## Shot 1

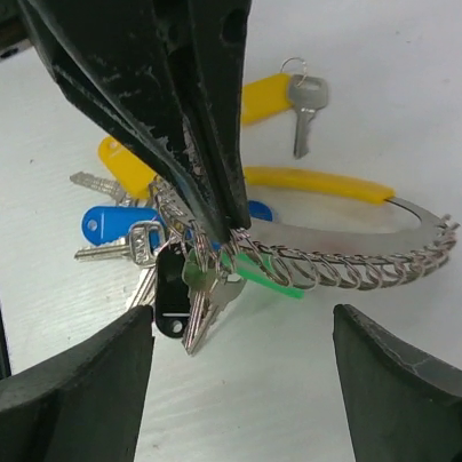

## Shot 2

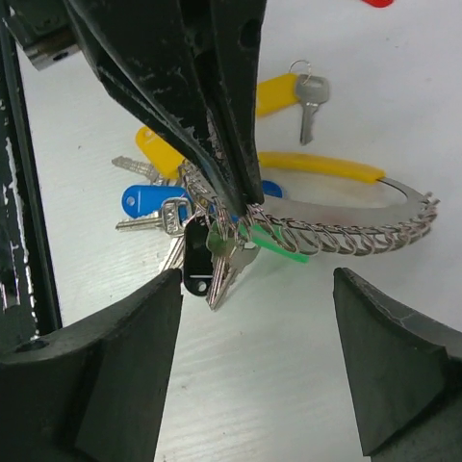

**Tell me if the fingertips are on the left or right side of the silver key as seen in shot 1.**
left

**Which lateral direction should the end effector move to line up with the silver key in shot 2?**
right

